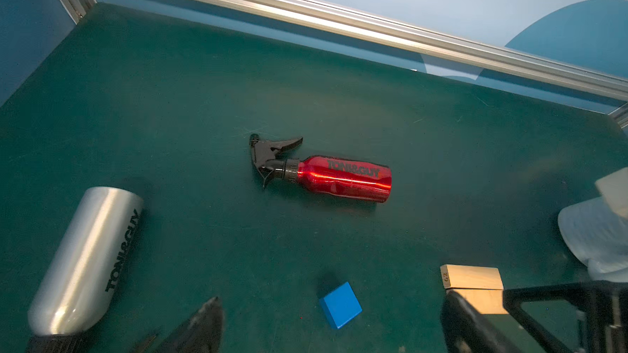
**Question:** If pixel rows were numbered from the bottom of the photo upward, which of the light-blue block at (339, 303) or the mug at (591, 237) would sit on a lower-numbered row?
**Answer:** the light-blue block

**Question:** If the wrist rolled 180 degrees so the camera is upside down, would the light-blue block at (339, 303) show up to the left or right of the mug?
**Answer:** right

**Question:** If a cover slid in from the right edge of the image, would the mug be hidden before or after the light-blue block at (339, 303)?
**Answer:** before

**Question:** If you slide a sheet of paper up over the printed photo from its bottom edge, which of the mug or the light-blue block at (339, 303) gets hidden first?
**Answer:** the light-blue block

